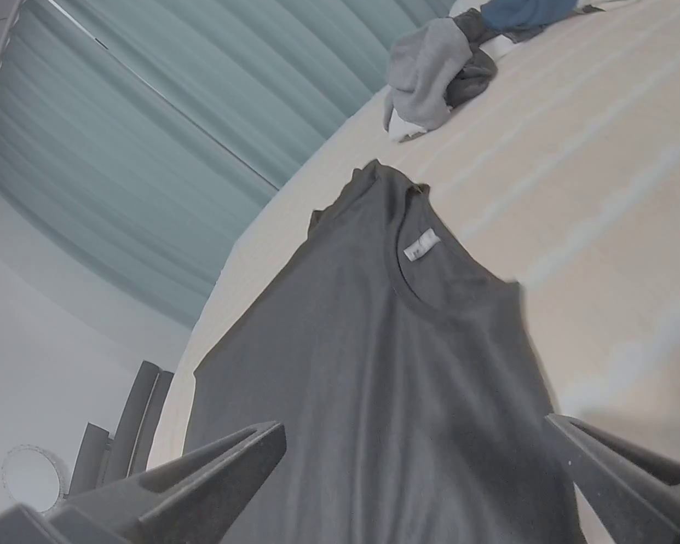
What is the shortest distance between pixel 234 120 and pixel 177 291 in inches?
59.48

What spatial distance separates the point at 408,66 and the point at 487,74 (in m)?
0.120

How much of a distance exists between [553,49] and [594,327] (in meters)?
0.411

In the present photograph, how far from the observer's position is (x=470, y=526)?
0.092 m

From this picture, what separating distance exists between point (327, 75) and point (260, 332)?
1.430m

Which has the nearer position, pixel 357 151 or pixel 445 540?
pixel 445 540

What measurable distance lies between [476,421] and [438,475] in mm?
35

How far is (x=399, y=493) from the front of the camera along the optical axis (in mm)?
131

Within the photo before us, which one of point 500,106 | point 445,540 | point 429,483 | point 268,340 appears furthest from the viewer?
point 268,340

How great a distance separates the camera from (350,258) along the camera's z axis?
32.9 centimetres

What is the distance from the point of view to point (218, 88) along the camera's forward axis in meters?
1.371

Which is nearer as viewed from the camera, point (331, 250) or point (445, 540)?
point (445, 540)

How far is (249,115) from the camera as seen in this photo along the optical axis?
1463 millimetres

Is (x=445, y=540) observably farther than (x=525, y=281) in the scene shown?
No

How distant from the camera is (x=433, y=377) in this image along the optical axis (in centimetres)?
15.8

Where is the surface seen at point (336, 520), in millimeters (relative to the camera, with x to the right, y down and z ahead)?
(-10, 161, 150)

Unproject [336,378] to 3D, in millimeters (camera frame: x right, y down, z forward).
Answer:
(-5, 89, 232)

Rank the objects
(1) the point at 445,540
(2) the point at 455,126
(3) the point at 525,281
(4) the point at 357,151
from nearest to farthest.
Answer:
1. (1) the point at 445,540
2. (3) the point at 525,281
3. (2) the point at 455,126
4. (4) the point at 357,151

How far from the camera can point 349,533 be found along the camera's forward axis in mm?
137

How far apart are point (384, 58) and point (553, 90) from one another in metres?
1.388

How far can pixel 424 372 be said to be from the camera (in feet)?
0.544

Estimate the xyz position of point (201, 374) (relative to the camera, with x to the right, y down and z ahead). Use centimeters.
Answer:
(-30.9, 21.6, 59.0)

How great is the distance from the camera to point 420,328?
0.189 m
